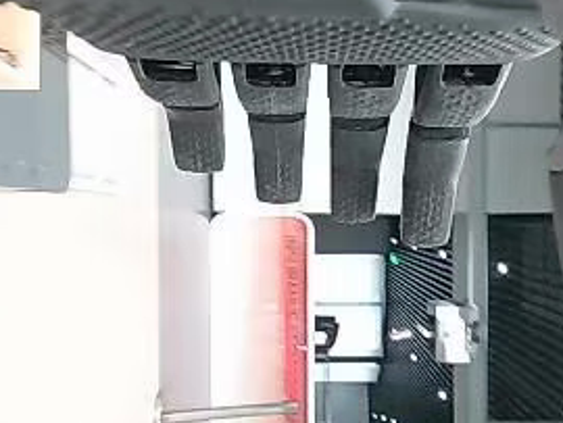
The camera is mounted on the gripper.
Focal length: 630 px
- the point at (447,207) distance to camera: 16.8 centimetres
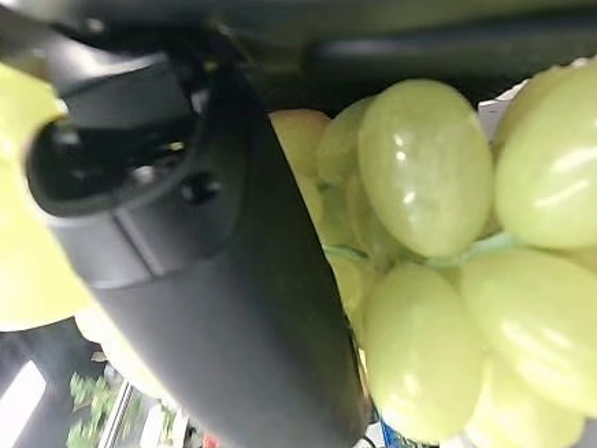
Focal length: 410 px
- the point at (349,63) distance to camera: 6.2 centimetres
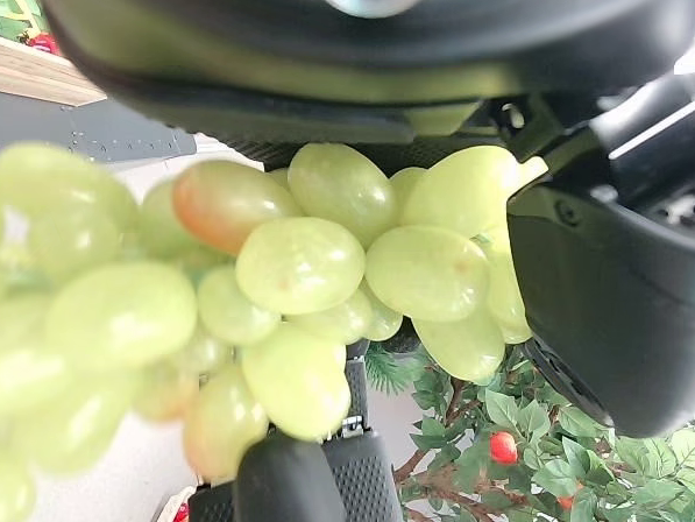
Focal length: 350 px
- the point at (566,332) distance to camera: 7.4 centimetres
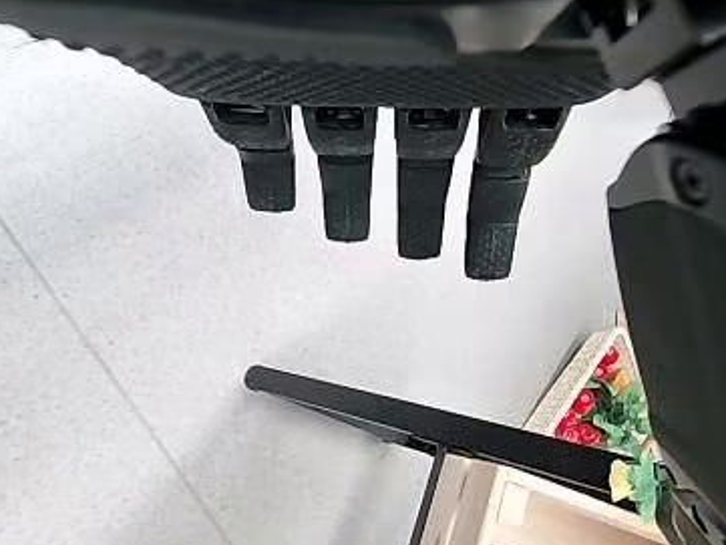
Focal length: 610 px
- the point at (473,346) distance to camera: 112.1 centimetres
